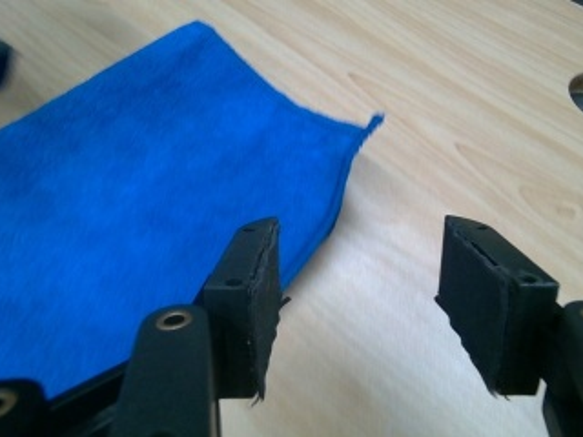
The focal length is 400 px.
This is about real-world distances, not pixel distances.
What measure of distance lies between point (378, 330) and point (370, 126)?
0.100m

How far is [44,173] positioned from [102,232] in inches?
1.73

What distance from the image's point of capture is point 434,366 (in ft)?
0.480

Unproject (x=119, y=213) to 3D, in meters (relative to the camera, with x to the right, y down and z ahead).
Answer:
(-0.075, -0.002, 0.181)

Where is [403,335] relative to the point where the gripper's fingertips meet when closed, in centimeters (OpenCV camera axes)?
(2.5, 4.0, 4.1)

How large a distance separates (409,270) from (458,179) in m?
0.059

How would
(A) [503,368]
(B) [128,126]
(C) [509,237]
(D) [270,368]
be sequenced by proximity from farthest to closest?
(B) [128,126], (C) [509,237], (D) [270,368], (A) [503,368]

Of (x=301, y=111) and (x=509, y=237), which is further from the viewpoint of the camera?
(x=301, y=111)

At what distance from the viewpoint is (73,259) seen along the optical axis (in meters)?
0.169

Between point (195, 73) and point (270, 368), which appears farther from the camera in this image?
point (195, 73)

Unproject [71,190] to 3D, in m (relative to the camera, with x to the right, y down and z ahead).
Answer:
(-0.099, -0.013, 0.188)

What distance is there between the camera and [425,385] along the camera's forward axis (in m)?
0.143

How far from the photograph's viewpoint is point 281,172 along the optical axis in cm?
19.3

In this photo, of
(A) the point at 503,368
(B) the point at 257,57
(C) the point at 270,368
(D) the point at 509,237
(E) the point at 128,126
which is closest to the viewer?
(A) the point at 503,368

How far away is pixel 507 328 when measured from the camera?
2.61 inches

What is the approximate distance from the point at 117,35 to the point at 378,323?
0.748 feet

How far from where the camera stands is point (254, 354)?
0.071m

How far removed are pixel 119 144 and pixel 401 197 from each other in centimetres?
13.9

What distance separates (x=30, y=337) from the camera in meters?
0.151

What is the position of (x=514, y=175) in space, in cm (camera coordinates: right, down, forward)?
(11.4, -2.2, 19.2)

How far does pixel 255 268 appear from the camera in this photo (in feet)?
0.250

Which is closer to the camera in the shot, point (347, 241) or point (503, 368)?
point (503, 368)

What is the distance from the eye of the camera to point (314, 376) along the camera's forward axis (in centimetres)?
14.6

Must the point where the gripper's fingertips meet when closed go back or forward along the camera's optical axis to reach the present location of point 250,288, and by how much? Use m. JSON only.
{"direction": "back", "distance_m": 0.041}

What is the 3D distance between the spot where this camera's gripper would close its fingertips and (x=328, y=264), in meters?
0.060

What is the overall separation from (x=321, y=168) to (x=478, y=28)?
166 millimetres

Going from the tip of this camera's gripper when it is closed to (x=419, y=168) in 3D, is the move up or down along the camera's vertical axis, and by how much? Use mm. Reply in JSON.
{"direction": "up", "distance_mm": 32}
